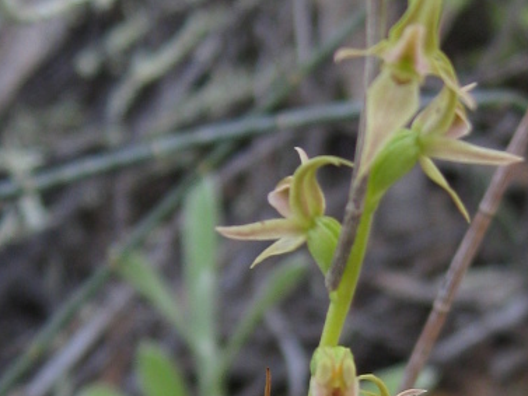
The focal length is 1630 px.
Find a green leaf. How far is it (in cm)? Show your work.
Pixel: (200, 267)
Opposite edges: (198, 179), (203, 367)
Span in the image = sqrt((203 - 198)^2 + (367 - 179)^2) = 188 px
Physical span ≈ 4.0 cm
Depth = focal length * physical span / span in the image = 1630 * 4.0 / 188 = 34.7 cm
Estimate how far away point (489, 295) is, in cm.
41.6
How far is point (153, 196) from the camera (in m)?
0.427
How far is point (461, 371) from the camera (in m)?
0.414
